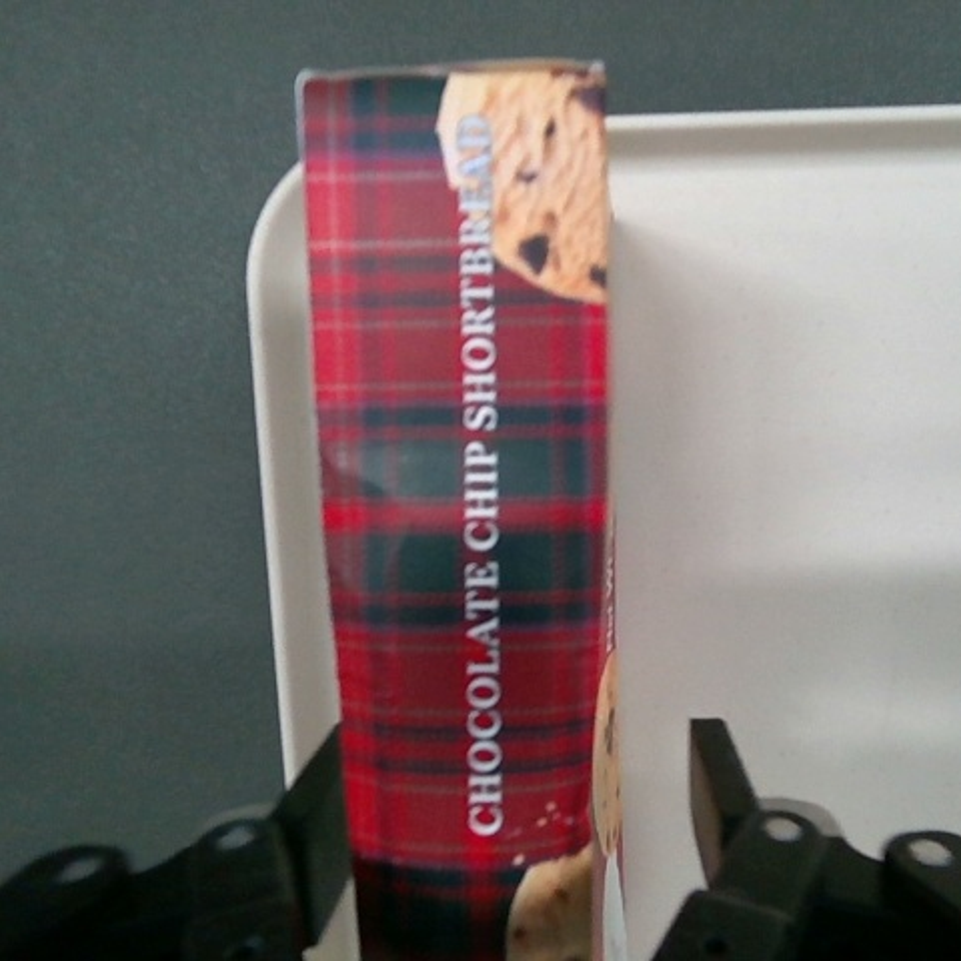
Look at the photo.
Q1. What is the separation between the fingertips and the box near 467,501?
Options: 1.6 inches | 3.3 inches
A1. 3.3 inches

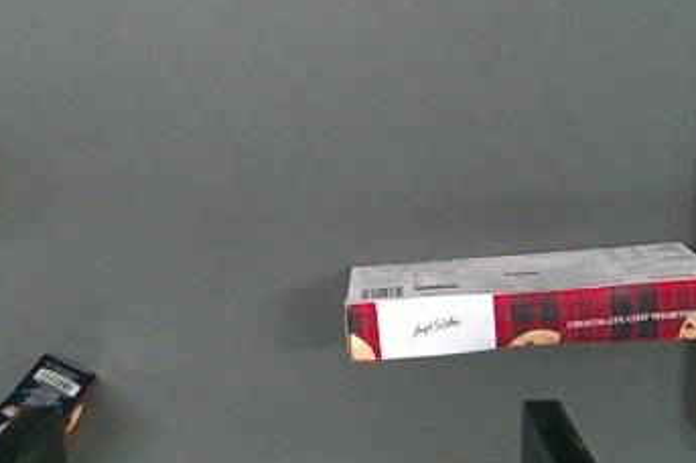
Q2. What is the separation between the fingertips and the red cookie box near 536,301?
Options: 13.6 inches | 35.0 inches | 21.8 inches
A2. 13.6 inches

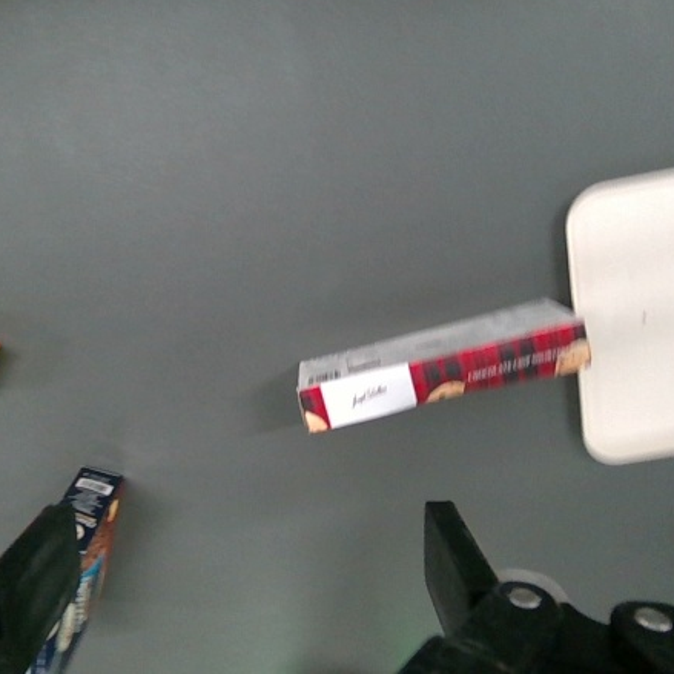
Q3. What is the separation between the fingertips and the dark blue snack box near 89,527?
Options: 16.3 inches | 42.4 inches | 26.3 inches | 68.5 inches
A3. 16.3 inches

